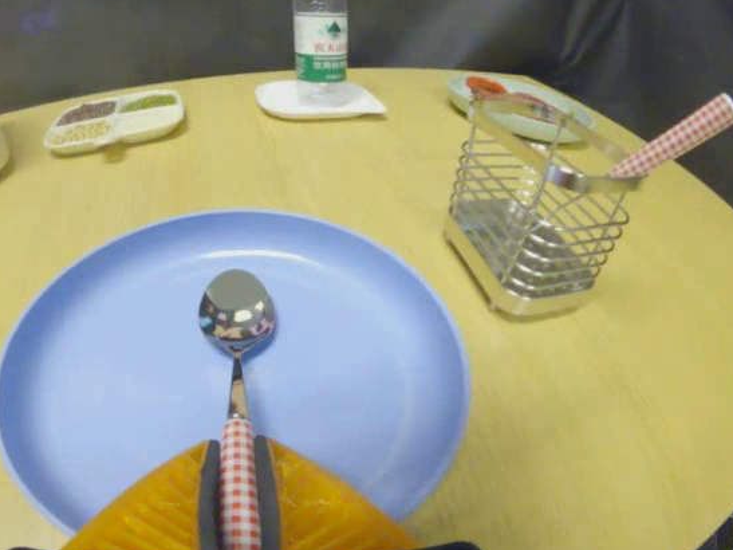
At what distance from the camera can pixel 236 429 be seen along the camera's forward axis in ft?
0.447

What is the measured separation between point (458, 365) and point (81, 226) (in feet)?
0.900

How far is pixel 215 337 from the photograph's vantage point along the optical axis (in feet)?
0.634

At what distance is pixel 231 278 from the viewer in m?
0.214

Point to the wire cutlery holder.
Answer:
(536, 217)

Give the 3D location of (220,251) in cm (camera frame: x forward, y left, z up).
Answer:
(25.2, 8.7, 1.6)

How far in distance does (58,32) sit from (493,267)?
2.326 ft

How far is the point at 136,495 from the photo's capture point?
92 mm

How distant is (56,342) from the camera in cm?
17.6

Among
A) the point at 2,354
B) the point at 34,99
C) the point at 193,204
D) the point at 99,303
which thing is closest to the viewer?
the point at 2,354

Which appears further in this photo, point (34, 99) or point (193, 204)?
point (34, 99)

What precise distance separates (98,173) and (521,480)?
16.38 inches

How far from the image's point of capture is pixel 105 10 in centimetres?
46.3

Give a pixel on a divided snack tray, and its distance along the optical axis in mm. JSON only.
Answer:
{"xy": [115, 121], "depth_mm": 392}

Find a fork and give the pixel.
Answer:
[677, 136]

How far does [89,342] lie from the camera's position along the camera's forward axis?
185mm

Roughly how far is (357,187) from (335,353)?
19.2 cm

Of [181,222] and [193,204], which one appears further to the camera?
[193,204]

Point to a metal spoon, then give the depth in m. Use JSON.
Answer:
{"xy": [237, 310], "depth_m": 0.199}

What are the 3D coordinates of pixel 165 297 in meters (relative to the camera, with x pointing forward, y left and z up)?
(0.220, 0.108, -0.014)

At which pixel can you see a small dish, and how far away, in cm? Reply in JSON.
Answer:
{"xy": [515, 102], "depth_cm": 23.5}

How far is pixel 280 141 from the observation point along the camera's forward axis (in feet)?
1.357

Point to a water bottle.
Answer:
[319,26]
